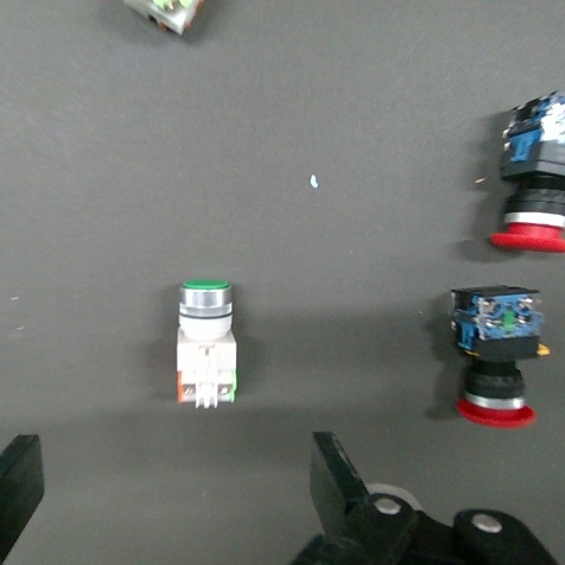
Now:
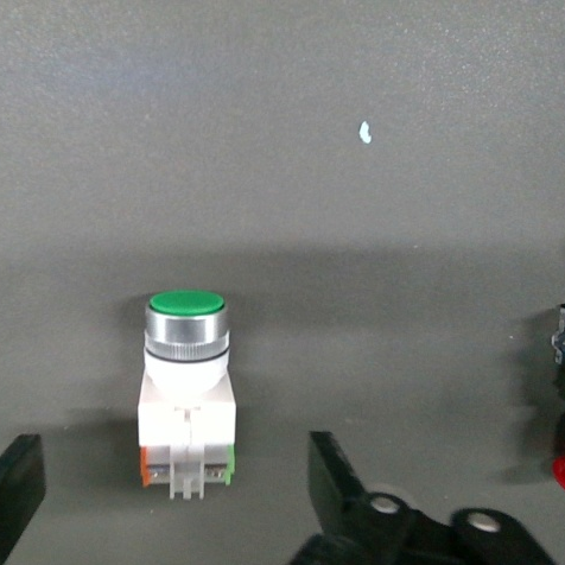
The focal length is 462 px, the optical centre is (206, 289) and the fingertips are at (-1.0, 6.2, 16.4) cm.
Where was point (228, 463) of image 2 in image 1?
[232, 383]
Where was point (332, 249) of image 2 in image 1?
[298, 254]
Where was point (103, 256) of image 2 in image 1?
[152, 259]
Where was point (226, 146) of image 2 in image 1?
[228, 191]
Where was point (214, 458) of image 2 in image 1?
[223, 380]
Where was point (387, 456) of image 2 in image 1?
[342, 398]
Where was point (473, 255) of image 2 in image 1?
[388, 258]
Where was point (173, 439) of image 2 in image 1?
[198, 367]
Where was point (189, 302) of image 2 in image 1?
[207, 283]
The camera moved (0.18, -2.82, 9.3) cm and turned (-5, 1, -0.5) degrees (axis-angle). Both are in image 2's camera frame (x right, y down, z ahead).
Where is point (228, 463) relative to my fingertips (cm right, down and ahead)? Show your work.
In image 1: (232, 383)
Lens distortion: small
With the camera's turn undone = (232, 383) rotated by (5, -1, 0.5) degrees = (223, 342)
Parallax in y = 342 - 463 = -121 px
Pixels from centre = 342 - 289 = 53 px
Depth = (focal length * move down - pixels from centre * move ahead) / parallax = (462 * (-2.82) - 53 * 9.3) / (-121) = (-1302.84 - 492.9) / (-121) = -1795.74 / (-121) = 14.8 cm
Right of the camera = (x - centre x) * depth / focal length = (228 - 206) * 14.8 / 462 = 0.7 cm
Down from the camera = (y - centre y) * depth / focal length = (463 - 289) * 14.8 / 462 = 5.6 cm
From the fingertips = (right, down, depth) - fingertips = (0.7, 5.6, 14.8) - (-1.0, 6.2, 16.4) = (1.7, -0.6, -1.6) cm
Between the fingers? yes
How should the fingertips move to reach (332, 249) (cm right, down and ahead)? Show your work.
In image 1: (298, 254)
Lens distortion: small
With the camera's turn undone = (298, 254) rotated by (5, -1, 0.5) degrees = (291, 214)
Parallax in x = 291 - 332 = -41 px
Pixels from centre = 291 - 206 = 85 px
Depth = (focal length * move right - pixels from centre * move ahead) / parallax = (462 * 0.18 - 85 * 9.3) / (-41) = (83.16 - 790.5) / (-41) = -707.34 / (-41) = 17.3 cm
Right of the camera = (x - centre x) * depth / focal length = (332 - 206) * 17.3 / 462 = 4.7 cm
Down from the camera = (y - centre y) * depth / focal length = (249 - 289) * 17.3 / 462 = -1.5 cm
From the fingertips = (right, down, depth) - fingertips = (4.7, -1.5, 17.3) - (-1.0, 6.2, 16.4) = (5.7, -7.7, 0.9) cm
Between the fingers? no
